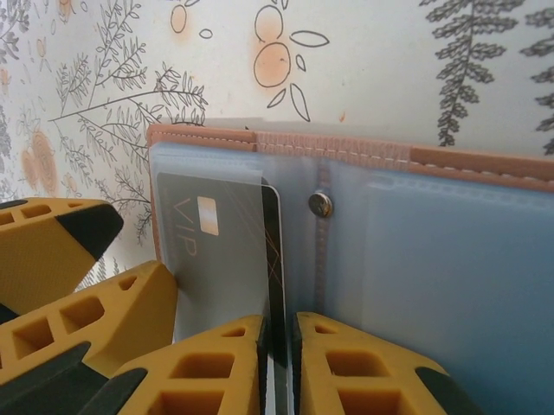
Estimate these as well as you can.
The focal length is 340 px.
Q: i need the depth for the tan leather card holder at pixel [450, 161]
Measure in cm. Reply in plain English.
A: It's 6.5 centimeters away.
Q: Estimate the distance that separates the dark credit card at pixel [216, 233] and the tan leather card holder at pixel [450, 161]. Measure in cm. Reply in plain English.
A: roughly 6.5 centimeters
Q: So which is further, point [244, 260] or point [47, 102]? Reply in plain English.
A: Probably point [47, 102].
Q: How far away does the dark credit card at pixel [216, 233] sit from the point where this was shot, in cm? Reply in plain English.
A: It's about 10.2 centimeters away.
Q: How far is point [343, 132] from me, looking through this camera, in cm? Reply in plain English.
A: 8.0 centimeters, roughly.
